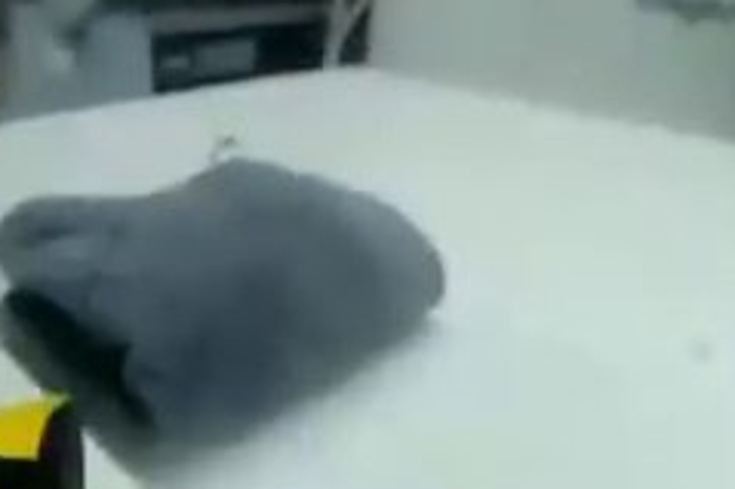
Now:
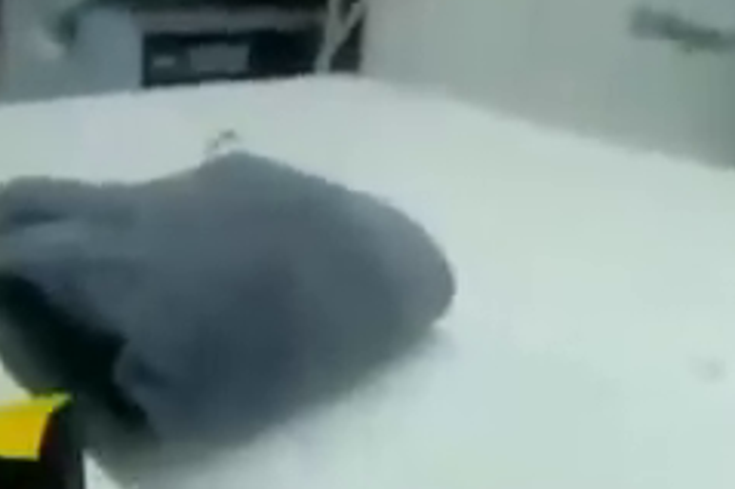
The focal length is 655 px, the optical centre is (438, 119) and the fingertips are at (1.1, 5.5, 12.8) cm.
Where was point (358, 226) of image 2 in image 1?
[352, 224]
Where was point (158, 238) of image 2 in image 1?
[159, 246]
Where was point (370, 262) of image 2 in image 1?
[364, 259]
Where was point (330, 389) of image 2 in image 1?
[324, 381]
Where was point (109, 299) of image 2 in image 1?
[116, 307]
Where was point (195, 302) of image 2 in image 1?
[196, 305]
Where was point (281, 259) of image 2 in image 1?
[279, 260]
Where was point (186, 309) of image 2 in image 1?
[187, 311]
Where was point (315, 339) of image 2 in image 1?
[310, 335]
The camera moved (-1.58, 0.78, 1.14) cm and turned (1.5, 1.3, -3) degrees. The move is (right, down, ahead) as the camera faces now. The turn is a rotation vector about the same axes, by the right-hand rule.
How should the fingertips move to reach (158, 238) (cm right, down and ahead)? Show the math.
Same point in image 1: (159, 246)
Lens distortion: too large to triangulate
Estimated depth ~ 24.6 cm
Right of the camera ~ -11.4 cm
Down from the camera ~ 4.8 cm
From the fingertips = (right, down, depth) - fingertips = (-11.4, 4.8, 24.6) - (1.1, 5.5, 12.8) = (-12.5, -0.7, 11.8) cm
Would closing now pinch that exact spot? no
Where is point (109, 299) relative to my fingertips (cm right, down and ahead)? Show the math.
Same point in image 1: (116, 307)
Lens distortion: too large to triangulate
Estimated depth ~ 19.8 cm
Right of the camera ~ -11.3 cm
Down from the camera ~ 6.2 cm
From the fingertips = (right, down, depth) - fingertips = (-11.3, 6.2, 19.8) - (1.1, 5.5, 12.8) = (-12.4, 0.7, 7.0) cm
Would closing now pinch that exact spot? no
